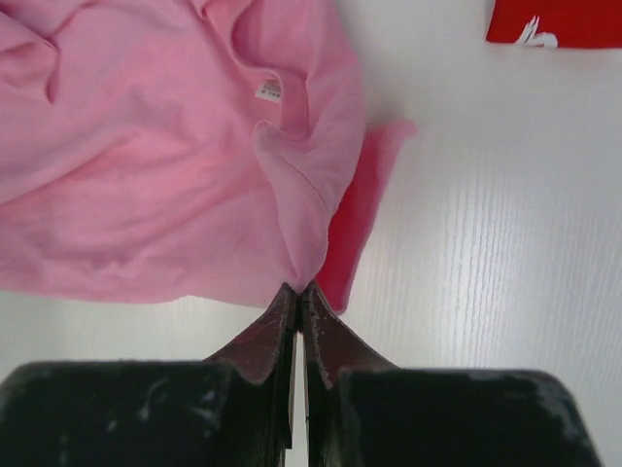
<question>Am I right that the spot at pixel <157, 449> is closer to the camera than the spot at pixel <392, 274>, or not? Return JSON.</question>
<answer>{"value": true}</answer>
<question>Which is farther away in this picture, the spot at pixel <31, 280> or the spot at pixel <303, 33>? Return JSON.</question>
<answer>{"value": "spot at pixel <31, 280>"}</answer>
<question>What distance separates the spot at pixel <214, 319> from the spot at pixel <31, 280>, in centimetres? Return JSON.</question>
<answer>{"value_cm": 17}</answer>
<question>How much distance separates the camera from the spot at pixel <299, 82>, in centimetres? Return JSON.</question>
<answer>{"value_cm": 26}</answer>
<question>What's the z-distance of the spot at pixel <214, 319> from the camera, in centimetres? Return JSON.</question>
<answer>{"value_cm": 33}</answer>
